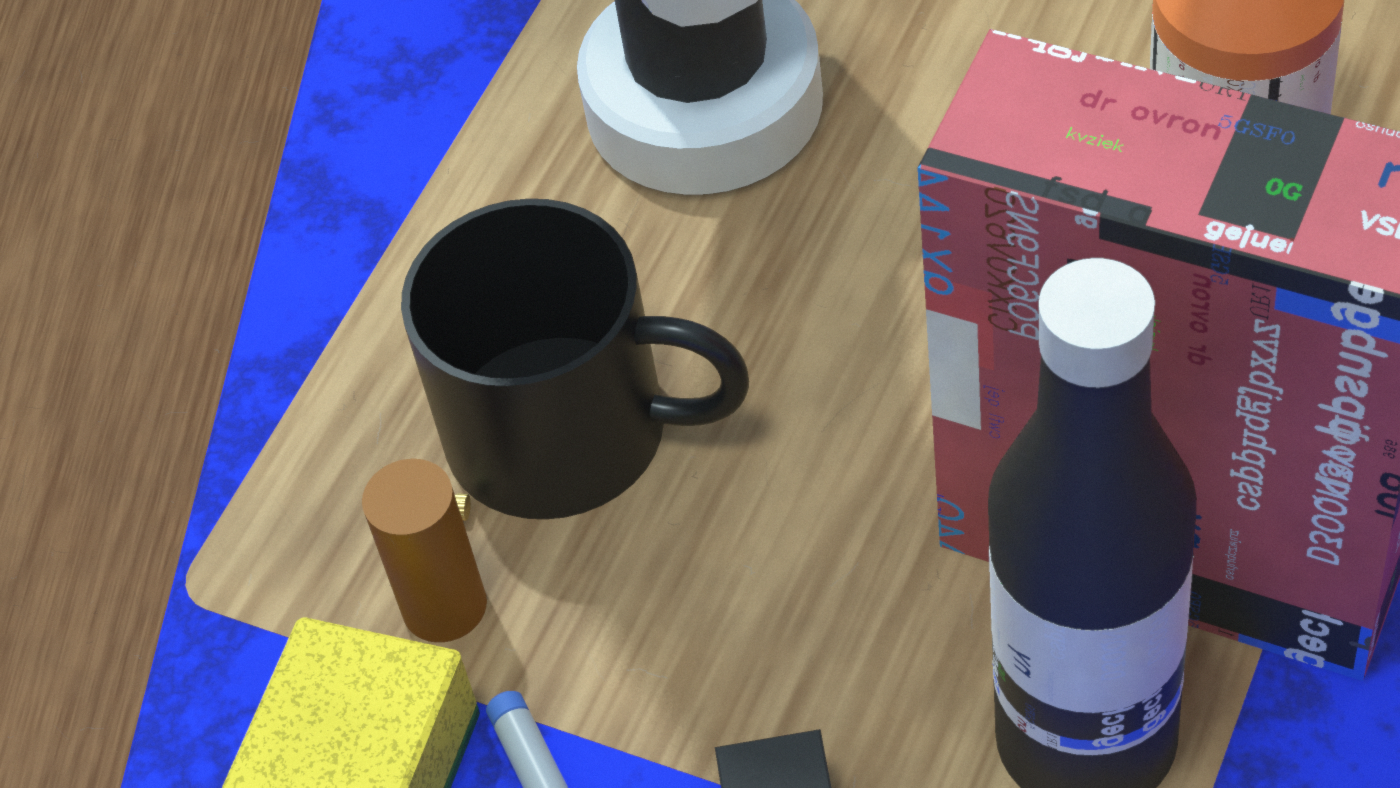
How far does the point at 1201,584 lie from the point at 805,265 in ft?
0.703

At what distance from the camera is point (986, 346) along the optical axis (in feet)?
2.740

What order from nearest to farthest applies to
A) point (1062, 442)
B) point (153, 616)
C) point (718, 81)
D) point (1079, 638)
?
point (1062, 442) → point (1079, 638) → point (718, 81) → point (153, 616)

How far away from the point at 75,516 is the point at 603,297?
4.005 ft

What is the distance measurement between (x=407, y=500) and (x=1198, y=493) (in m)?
0.257

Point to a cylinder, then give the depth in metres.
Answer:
[425, 549], 0.894 metres

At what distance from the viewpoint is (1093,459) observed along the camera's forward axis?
2.423 ft

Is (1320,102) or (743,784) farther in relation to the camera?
(1320,102)

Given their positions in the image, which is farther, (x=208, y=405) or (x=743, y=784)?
(x=208, y=405)

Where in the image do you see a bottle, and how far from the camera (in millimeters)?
(1091, 550), 758 millimeters

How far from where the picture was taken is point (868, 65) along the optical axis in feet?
3.543

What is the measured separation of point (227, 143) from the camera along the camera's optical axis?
2.322 meters

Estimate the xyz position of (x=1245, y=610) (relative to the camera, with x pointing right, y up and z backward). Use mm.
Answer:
(180, -71, -890)

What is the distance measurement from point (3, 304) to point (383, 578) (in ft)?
4.497

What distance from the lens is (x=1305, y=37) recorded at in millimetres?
935

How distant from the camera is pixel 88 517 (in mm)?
2102

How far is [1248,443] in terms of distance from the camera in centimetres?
81.6

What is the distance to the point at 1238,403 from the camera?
80.3 cm

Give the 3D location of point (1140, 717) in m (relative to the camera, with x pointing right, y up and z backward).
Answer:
(0.136, -0.100, -0.831)
